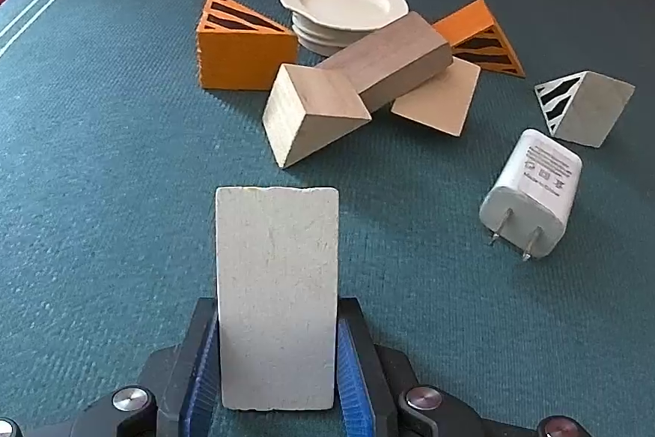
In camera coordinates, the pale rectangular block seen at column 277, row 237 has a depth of 109 millimeters.
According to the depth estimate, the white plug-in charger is 141 millimeters from the camera.
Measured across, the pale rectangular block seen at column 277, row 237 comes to 29 millimeters.
